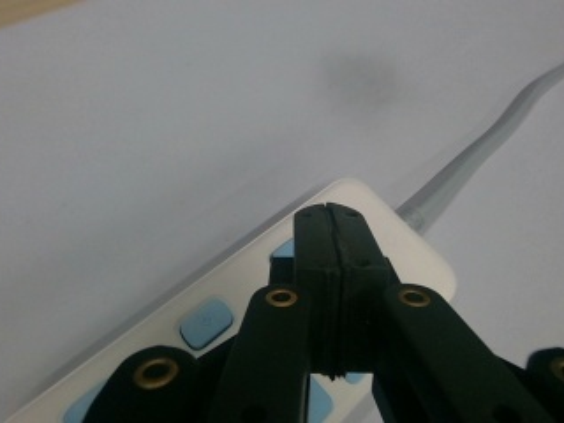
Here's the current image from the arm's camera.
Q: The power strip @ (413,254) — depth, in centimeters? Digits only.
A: 16.2
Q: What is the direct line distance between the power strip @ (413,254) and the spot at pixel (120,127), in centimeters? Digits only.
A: 16.4
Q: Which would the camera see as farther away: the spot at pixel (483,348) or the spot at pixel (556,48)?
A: spot at pixel (556,48)
